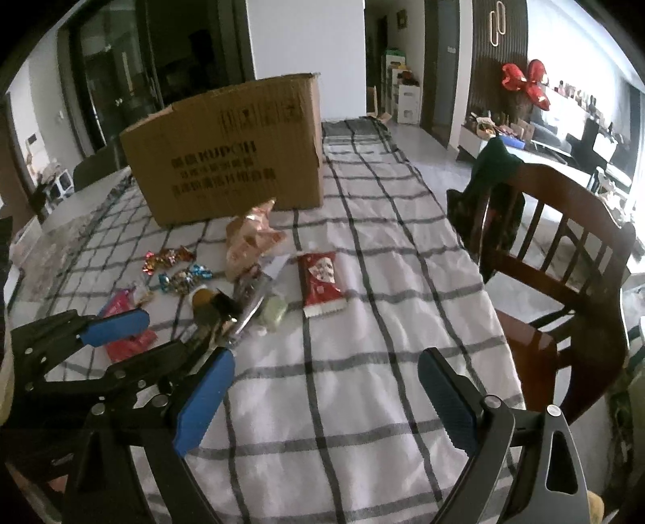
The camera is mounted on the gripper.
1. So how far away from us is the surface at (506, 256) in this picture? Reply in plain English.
I'd estimate 35.6 cm.
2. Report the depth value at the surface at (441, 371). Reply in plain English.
It's 8.9 cm away.
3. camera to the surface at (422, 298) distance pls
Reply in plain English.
19.3 cm, roughly.
